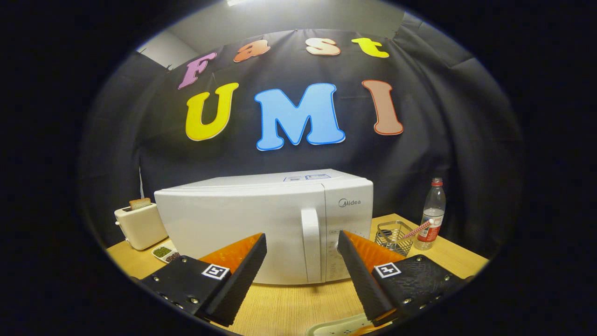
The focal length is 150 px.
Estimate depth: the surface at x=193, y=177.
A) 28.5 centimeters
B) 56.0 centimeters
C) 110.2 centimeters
B

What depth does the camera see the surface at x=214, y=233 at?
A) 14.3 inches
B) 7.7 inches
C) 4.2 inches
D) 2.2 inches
B

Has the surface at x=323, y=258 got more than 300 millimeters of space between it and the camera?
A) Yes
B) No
B

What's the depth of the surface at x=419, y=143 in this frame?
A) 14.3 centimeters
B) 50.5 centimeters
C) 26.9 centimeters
B

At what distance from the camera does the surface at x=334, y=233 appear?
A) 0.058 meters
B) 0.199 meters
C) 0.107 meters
B

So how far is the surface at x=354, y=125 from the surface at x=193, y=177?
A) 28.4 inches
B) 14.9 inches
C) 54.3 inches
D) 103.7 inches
A

